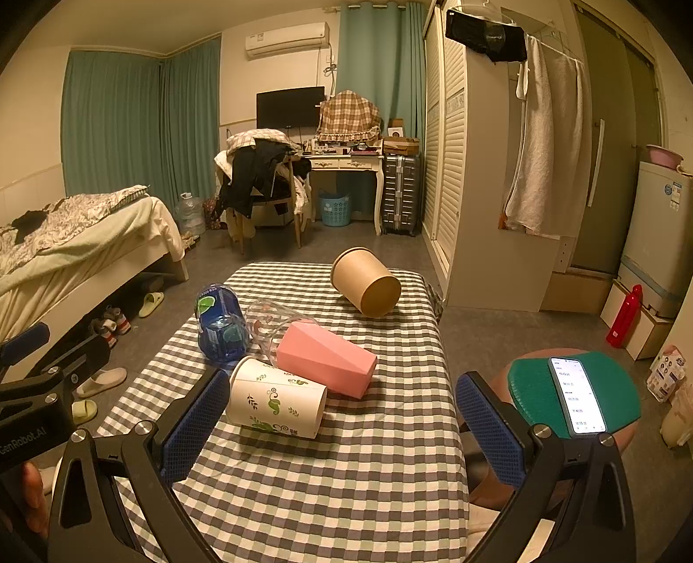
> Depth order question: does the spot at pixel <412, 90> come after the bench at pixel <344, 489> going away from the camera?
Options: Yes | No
Yes
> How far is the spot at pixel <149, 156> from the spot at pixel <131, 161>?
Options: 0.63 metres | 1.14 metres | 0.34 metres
0.34 metres
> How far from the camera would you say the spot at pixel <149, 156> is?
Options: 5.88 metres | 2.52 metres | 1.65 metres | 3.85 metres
2.52 metres
